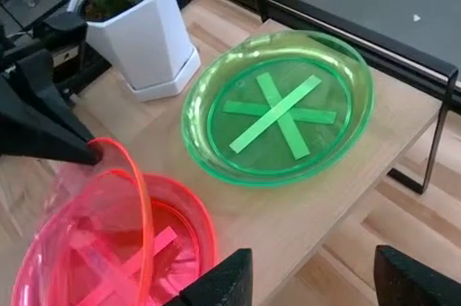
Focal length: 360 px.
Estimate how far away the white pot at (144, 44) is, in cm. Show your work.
Real span ≈ 11.4 cm
Edges: (113, 66), (188, 36)
Span in pixels = √((188 - 113)² + (66 - 36)²) = 81 px
Distance = focal length × real span / span in pixels = 360 × 11.4 / 81 = 50.7 cm
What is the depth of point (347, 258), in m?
0.39
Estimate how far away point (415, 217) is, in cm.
39.2
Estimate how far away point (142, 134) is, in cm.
32.9
